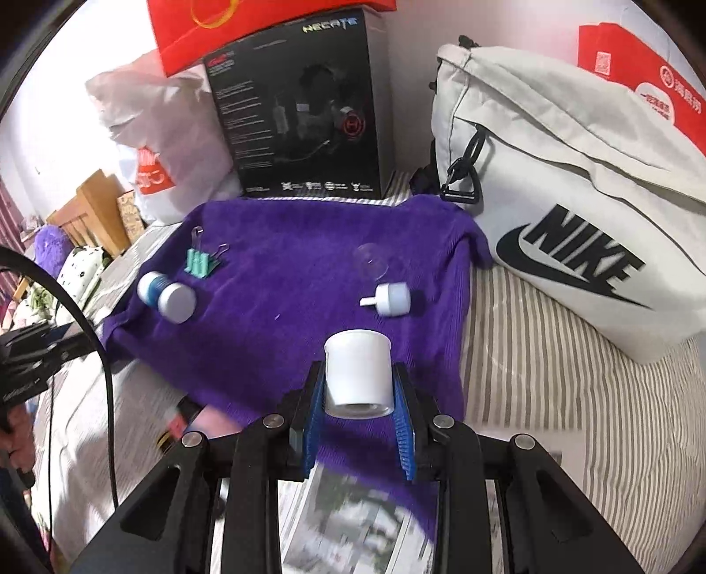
Depth comparison between the green binder clip and the small white jar: which is farther?
a: the green binder clip
b: the small white jar
=> a
Depth comparison between the striped bedsheet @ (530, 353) and the white-and-blue bottle: which is farther?
a: the striped bedsheet
b: the white-and-blue bottle
=> b
What's the camera depth reading for the pin?
a: 11.6 centimeters
b: 18.8 centimeters
=> b
The pin: how wide?
a: 4.7 centimeters
b: 2.4 centimeters
=> b
